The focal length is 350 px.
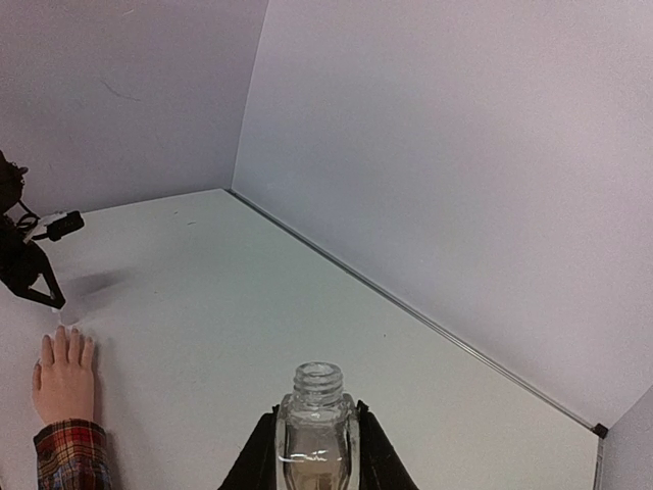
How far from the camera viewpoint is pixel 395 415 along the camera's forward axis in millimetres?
446

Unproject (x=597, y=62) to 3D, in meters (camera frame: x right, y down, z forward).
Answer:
(0.444, -0.292, 0.386)

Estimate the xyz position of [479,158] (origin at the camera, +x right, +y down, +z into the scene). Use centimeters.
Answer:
(28.2, -15.4, 56.7)

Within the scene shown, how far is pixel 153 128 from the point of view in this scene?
0.76 metres

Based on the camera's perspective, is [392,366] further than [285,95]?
No

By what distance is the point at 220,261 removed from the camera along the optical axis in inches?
26.55

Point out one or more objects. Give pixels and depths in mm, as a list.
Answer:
- open bottle [317,423]: 82 mm

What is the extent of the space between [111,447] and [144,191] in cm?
67.9

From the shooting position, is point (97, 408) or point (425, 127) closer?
point (97, 408)

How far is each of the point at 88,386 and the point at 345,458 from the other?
1.253 ft

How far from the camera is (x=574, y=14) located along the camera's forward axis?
1.257 ft

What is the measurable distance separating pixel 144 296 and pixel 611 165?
78.9 centimetres

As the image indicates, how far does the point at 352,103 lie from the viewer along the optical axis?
0.71m

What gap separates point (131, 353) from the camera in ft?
1.39

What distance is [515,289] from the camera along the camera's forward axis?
56.9 centimetres

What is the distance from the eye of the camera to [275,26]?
796mm

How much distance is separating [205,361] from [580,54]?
747mm

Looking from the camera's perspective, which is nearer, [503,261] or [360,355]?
[360,355]
